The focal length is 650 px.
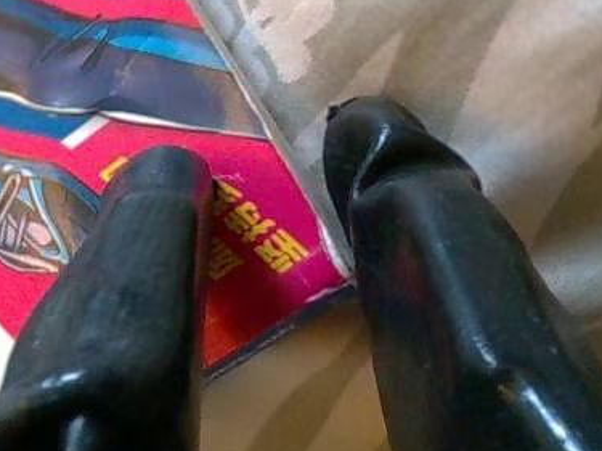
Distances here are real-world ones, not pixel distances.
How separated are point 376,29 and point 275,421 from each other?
7.1 cm

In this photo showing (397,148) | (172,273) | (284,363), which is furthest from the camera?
(284,363)

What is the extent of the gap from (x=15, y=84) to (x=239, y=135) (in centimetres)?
4.7

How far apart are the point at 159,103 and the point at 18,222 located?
3.6cm

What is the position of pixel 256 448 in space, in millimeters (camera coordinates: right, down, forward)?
(-9, 43, 122)

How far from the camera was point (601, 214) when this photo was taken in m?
0.101

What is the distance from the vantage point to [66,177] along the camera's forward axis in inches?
4.52

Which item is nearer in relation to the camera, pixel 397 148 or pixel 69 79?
pixel 397 148

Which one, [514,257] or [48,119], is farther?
[48,119]

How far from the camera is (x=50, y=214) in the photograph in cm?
11.6

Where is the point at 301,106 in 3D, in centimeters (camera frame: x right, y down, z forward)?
(0.0, -1.9, 10.5)

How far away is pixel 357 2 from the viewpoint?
3.91 inches

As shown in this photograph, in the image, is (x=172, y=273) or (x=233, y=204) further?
(x=233, y=204)

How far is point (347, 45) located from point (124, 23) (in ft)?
0.133

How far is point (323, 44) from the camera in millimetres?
102

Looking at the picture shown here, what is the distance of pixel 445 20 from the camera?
0.318ft

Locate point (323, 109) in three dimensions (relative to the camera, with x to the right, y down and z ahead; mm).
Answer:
(3, -19, 104)

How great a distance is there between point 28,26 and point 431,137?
0.255ft

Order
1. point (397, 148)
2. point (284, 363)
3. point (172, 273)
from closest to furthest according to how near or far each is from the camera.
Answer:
point (172, 273), point (397, 148), point (284, 363)

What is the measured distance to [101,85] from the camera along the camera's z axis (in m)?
0.113

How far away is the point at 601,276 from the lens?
105 mm

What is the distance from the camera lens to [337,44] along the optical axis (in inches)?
4.00
